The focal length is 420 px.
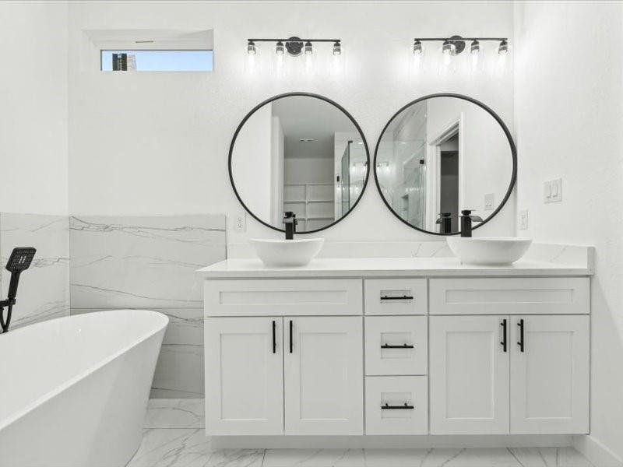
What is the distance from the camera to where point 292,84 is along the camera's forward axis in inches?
101

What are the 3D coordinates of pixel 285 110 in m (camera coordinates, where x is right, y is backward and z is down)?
(-0.16, -2.54, -0.74)

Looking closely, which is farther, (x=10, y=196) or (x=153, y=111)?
(x=153, y=111)

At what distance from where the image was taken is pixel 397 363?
6.33ft

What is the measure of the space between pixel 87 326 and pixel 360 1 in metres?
2.42

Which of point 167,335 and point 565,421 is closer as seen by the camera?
point 565,421

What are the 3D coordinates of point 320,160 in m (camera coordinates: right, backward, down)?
(0.05, -2.53, -0.44)

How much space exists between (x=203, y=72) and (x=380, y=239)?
1468mm

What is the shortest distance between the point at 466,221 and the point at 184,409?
1948 mm

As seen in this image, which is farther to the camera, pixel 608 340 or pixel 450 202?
pixel 450 202

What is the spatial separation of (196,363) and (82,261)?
92 centimetres

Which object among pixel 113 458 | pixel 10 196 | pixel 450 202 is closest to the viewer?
pixel 113 458

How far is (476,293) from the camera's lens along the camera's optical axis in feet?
6.35

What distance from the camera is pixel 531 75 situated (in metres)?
2.38

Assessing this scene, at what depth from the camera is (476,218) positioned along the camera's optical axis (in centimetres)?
222

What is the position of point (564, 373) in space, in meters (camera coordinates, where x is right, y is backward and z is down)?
(1.15, -1.92, 0.64)

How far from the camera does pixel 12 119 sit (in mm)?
2102

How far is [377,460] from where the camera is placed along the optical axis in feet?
6.39

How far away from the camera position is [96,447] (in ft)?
5.25

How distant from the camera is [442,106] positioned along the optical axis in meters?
2.54

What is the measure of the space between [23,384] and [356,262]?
163 cm

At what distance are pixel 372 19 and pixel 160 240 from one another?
1851 millimetres

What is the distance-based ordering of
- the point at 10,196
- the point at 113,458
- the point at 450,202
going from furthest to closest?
the point at 450,202, the point at 10,196, the point at 113,458
